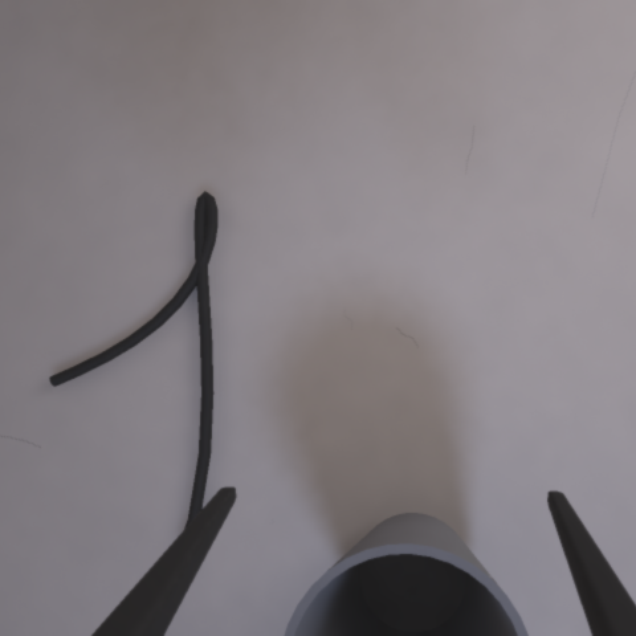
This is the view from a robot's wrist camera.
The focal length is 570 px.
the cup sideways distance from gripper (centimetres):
right: 0.3
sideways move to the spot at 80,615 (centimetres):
left: 15.4
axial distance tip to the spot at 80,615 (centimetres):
8.1
